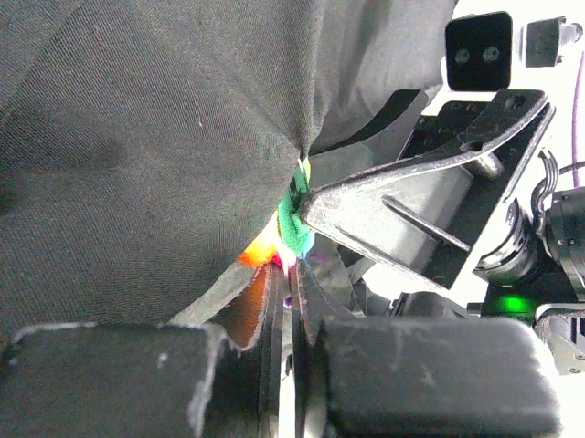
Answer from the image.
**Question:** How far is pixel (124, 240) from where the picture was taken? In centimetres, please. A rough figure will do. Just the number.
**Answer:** 11

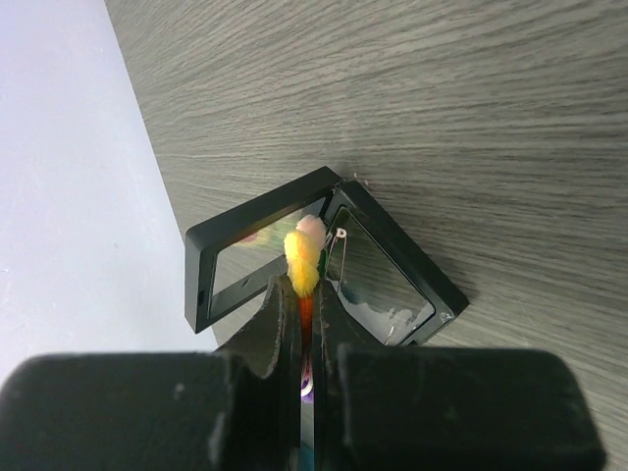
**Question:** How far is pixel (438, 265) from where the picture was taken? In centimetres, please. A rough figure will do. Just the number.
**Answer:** 15

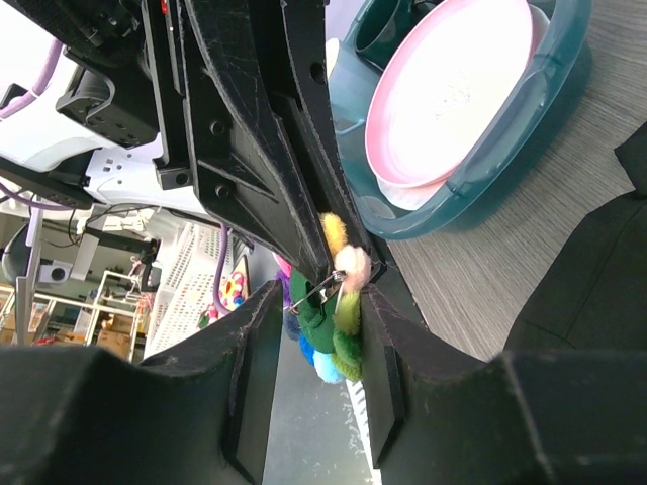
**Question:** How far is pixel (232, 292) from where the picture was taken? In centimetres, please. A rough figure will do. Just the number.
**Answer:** 77

